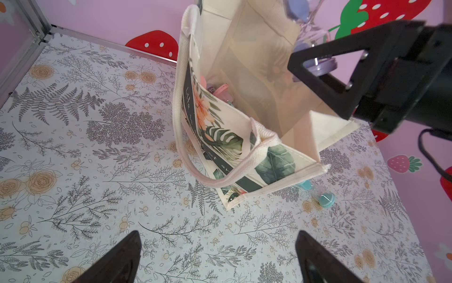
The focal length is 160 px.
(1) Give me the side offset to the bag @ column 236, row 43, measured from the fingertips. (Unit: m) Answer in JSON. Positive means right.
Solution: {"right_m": 0.030}
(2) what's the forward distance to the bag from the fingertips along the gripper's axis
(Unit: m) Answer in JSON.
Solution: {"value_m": 0.292}
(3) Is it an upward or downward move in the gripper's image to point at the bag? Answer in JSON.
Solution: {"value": "up"}
